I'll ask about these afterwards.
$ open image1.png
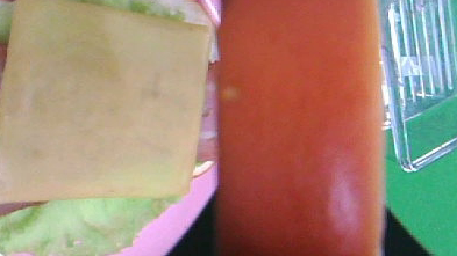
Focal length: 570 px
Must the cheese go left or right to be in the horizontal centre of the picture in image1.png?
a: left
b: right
b
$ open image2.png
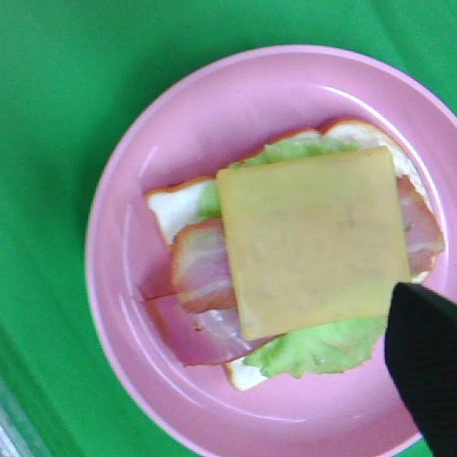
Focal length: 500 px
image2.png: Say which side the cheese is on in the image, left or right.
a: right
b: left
a
